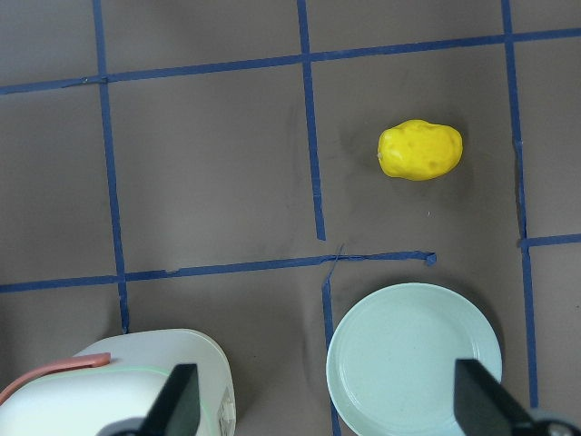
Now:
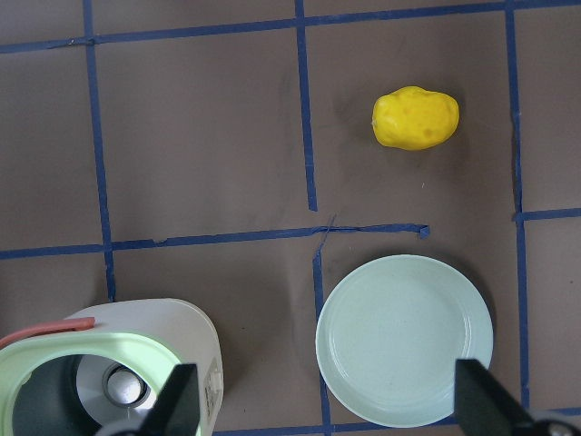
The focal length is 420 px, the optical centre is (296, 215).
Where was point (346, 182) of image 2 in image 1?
[353, 211]
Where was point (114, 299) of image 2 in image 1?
[128, 330]
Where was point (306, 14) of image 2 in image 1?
[312, 50]
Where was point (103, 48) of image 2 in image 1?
[117, 86]
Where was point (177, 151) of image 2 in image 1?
[188, 183]
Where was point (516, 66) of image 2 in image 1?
[516, 97]
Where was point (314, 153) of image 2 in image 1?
[321, 184]
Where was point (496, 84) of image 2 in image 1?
[497, 114]
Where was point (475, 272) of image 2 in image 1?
[482, 299]
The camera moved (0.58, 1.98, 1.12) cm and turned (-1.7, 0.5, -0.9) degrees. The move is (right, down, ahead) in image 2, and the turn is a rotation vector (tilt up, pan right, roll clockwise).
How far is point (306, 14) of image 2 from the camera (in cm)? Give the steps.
Same point in image 1: (312, 50)
Lens distortion: small
Without the rotation = (312, 50) rotated by (1.7, -0.5, 0.9) degrees = (311, 36)
Parallax in y = 36 - 14 = 22 px
Pixels from centre = 36 - 215 = -179 px
Depth = (focal length * move down - pixels from centre * move ahead) / parallax = (420 * 1.98 - (-179) * 1.12) / 22 = (831.6 - (-200.48)) / 22 = 1032.08 / 22 = 46.9 cm
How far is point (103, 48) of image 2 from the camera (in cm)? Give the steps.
Same point in image 1: (117, 86)
Lens distortion: small
Without the rotation = (117, 86) rotated by (1.7, -0.5, 0.9) degrees = (113, 69)
Parallax in y = 69 - 48 = 21 px
Pixels from centre = 69 - 215 = -146 px
Depth = (focal length * move down - pixels from centre * move ahead) / parallax = (420 * 1.98 - (-146) * 1.12) / 21 = (831.6 - (-163.52)) / 21 = 995.12 / 21 = 47.4 cm
